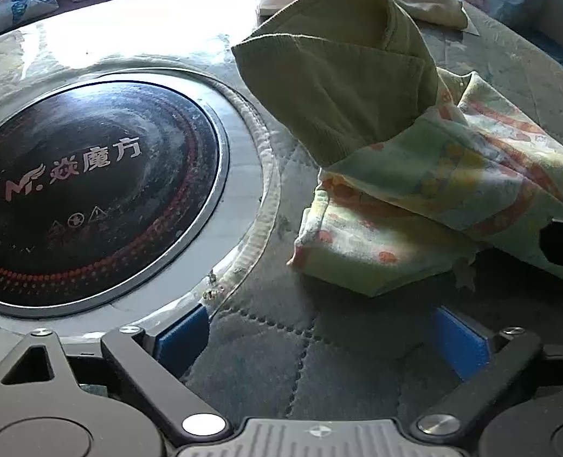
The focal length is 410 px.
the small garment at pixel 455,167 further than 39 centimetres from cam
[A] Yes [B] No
[B]
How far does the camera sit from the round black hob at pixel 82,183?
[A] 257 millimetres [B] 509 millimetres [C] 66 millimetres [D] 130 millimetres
[A]
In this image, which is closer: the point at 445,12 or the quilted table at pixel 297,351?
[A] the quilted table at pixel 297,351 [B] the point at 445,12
[A]
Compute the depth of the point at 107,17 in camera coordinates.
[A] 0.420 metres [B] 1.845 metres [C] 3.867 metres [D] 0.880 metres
[A]
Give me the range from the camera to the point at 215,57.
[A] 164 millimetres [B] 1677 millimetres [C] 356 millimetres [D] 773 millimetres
[C]
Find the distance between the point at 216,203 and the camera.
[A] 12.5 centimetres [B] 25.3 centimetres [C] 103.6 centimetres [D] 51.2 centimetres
[B]
